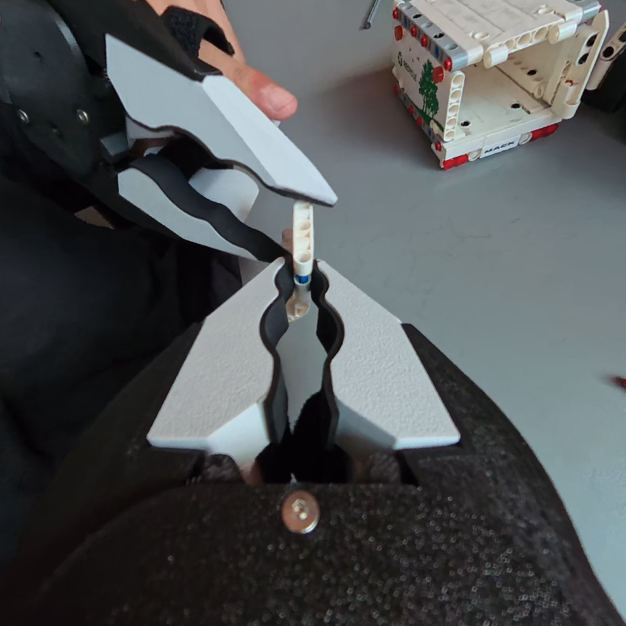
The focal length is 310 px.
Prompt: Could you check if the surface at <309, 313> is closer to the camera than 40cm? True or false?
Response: true

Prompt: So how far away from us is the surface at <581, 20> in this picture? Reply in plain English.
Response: Roughly 14.8cm from the viewpoint.

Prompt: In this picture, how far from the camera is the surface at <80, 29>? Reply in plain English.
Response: It's about 10.8cm away.

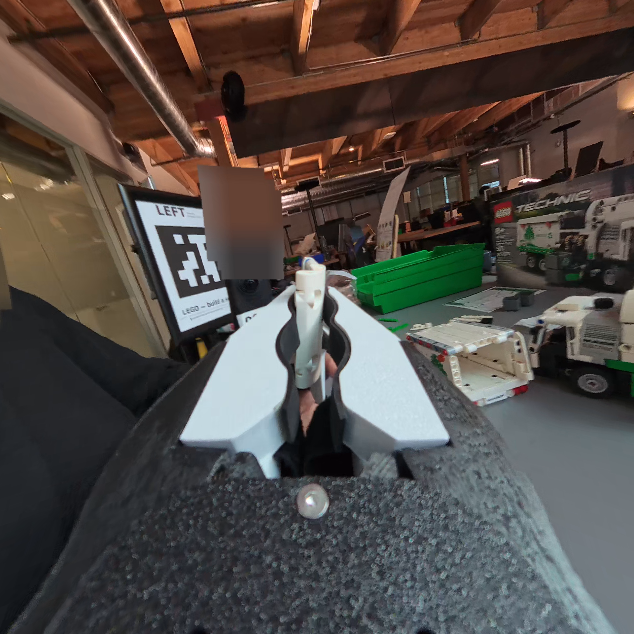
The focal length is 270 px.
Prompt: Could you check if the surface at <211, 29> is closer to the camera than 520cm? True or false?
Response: true

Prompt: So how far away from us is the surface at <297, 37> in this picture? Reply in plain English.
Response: Roughly 303.5cm from the viewpoint.

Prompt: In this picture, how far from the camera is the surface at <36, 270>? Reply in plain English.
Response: It's about 175.1cm away.

